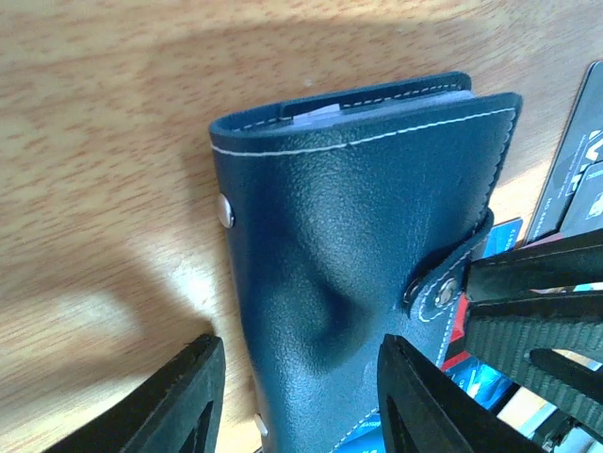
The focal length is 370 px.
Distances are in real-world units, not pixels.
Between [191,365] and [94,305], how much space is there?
23 mm

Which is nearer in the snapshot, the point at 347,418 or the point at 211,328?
the point at 211,328

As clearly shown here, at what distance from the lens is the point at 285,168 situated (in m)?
0.062

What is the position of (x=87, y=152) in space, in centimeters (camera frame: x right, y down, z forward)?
(-3.6, -1.2, 6.2)

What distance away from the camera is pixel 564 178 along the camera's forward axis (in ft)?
0.534

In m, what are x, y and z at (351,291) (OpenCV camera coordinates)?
(0.012, 0.016, 0.086)

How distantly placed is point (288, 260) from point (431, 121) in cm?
4.0

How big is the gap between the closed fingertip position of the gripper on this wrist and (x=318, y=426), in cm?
2.8

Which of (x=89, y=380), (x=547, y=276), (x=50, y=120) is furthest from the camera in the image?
(x=547, y=276)

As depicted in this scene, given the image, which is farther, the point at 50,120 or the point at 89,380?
the point at 89,380

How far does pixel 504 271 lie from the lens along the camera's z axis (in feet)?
0.344

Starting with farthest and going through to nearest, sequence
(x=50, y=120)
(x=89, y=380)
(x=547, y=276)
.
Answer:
(x=547, y=276), (x=89, y=380), (x=50, y=120)

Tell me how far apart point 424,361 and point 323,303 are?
0.95 inches

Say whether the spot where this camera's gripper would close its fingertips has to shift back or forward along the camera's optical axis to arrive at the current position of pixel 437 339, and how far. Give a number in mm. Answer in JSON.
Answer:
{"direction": "forward", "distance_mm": 27}

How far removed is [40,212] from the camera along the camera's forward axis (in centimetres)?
6.2

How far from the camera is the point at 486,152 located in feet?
0.289

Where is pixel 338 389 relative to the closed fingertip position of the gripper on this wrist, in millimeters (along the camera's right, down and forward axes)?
(11, 13, 8)

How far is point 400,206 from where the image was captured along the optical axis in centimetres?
8.1

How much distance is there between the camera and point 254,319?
82 mm

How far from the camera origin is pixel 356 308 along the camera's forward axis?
0.090 meters

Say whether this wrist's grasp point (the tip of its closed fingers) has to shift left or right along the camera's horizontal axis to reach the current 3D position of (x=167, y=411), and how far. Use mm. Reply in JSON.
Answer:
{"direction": "left", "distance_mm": 23}

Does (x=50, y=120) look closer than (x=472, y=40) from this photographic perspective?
Yes

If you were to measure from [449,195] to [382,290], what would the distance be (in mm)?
28

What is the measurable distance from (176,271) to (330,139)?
0.045 metres

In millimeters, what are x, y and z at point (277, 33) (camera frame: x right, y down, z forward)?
(-4, -36, 69)

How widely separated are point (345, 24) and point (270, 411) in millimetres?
96

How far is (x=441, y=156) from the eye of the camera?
80mm
